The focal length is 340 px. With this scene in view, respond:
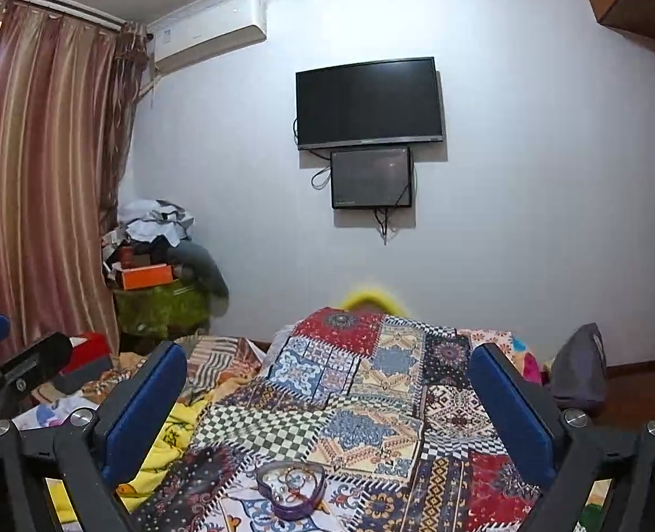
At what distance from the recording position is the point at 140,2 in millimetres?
1524

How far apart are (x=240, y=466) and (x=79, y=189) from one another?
1922 millimetres

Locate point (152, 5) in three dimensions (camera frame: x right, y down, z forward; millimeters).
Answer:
(-1241, -1825, 1596)

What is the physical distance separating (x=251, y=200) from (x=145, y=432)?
6.109 feet

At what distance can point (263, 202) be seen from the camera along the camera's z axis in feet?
6.020

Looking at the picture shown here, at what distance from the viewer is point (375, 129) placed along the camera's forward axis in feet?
4.971

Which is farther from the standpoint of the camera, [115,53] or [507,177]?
[115,53]

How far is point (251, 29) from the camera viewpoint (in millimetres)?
1564

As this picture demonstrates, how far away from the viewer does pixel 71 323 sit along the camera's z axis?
5.004 ft

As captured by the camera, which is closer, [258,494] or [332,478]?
[258,494]

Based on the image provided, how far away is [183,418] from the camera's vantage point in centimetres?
66.5

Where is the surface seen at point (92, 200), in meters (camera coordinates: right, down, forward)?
(-1.459, -0.388, 1.691)

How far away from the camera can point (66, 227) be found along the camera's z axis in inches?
59.92

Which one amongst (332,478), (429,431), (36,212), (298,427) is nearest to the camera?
(332,478)

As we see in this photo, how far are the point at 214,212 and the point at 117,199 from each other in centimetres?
80.5

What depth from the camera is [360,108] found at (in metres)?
1.515

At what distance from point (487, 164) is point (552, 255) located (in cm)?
56.8

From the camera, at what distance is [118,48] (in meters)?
1.704

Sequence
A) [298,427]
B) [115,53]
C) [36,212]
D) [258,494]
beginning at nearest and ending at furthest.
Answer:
[258,494] → [298,427] → [36,212] → [115,53]

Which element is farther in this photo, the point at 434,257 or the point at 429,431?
the point at 434,257

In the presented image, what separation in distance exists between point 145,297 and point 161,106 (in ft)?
4.399

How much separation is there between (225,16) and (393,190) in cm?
147.7

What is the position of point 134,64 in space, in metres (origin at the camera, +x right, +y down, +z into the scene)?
(-1.410, -1.457, 1.834)
